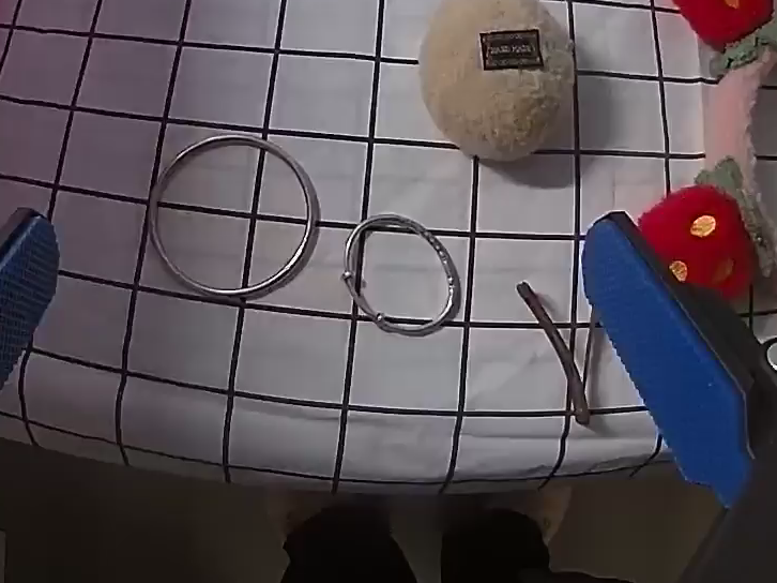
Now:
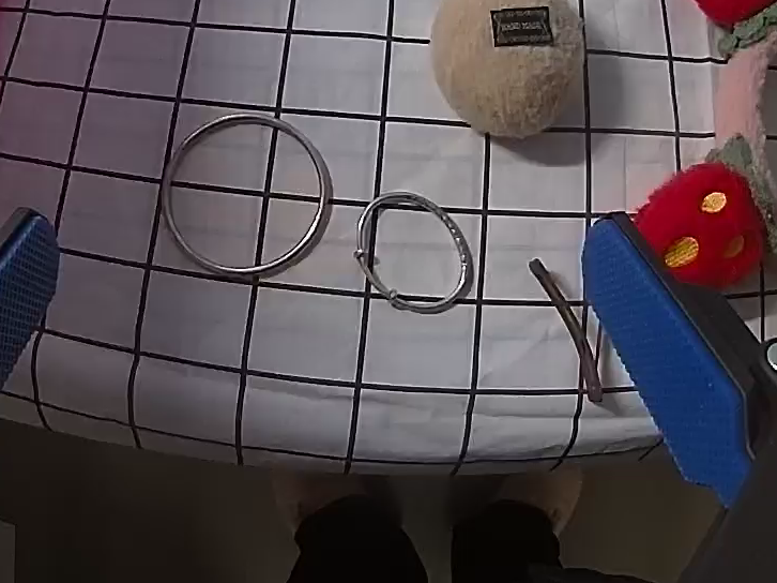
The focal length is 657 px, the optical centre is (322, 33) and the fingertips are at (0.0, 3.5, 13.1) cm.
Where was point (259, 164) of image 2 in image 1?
[246, 185]
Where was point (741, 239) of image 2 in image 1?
[730, 262]
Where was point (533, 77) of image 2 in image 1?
[522, 101]
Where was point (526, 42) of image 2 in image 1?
[515, 65]
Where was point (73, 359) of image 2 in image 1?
[61, 378]
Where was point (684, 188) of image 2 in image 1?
[674, 211]
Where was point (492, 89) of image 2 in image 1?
[481, 112]
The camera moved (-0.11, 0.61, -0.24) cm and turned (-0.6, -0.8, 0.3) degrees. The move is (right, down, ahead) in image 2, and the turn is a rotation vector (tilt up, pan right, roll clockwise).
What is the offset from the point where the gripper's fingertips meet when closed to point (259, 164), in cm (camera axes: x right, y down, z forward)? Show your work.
In image 1: (246, 185)
Lens distortion: too large to triangulate
Depth by eye ≈ 28.4 cm
Right of the camera = (x - centre x) · depth / focal length = (259 - 322) · 28.4 / 657 = -2.7 cm
Down from the camera = (y - centre y) · depth / focal length = (164 - 33) · 28.4 / 657 = 5.7 cm
Offset = (right, down, depth) - fingertips = (-2.7, 5.7, 28.4) - (0.0, 3.5, 13.1) = (-2.7, 2.2, 15.3) cm
Between the fingers? no
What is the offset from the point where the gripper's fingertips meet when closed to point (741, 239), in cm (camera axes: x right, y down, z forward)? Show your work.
In image 1: (730, 262)
Lens distortion: too large to triangulate
Depth by eye ≈ 22.4 cm
Right of the camera ≈ 17.5 cm
Down from the camera ≈ 8.6 cm
Offset = (right, down, depth) - fingertips = (17.5, 8.6, 22.4) - (0.0, 3.5, 13.1) = (17.5, 5.1, 9.3) cm
Between the fingers? no
